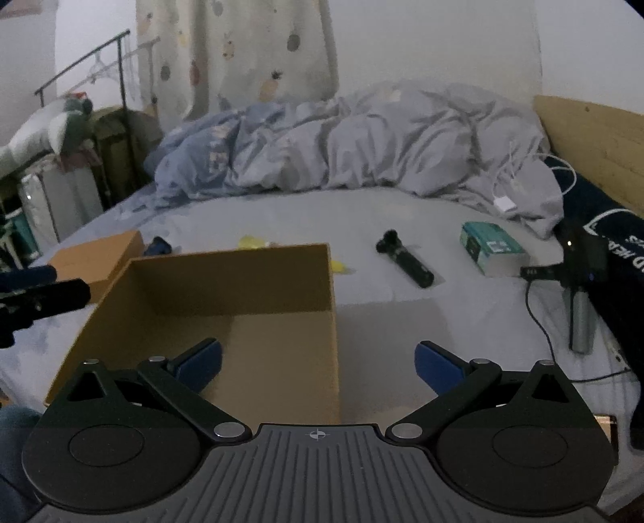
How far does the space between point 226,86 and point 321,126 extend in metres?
0.721

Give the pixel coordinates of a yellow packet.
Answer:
(252, 242)

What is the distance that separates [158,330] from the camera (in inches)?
16.41

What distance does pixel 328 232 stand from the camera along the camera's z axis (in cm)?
66.3

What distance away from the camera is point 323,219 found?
72.8 cm

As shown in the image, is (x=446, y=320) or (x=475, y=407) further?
(x=446, y=320)

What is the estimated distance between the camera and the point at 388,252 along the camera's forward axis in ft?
1.839

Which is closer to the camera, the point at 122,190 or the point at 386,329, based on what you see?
the point at 386,329

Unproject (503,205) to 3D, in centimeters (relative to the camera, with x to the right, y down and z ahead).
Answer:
(51.5, -17.8, 71.4)

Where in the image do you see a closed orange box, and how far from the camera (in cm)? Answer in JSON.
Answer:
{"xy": [99, 258], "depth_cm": 55.1}

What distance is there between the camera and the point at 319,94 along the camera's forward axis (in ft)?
4.010

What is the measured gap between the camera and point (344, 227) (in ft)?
2.247

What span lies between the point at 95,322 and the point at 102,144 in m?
1.451

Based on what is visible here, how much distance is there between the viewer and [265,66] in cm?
119.1

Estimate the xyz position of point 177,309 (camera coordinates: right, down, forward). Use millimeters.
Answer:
(-219, 62, 432)

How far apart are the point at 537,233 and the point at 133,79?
2006 mm

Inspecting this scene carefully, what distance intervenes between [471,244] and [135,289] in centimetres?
58.5

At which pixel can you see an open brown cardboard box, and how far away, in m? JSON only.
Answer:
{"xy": [226, 282], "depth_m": 0.403}

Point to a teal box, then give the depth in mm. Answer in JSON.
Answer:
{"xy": [492, 250], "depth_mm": 467}

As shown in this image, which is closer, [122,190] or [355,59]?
[355,59]

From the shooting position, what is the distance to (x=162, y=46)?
115.9 cm
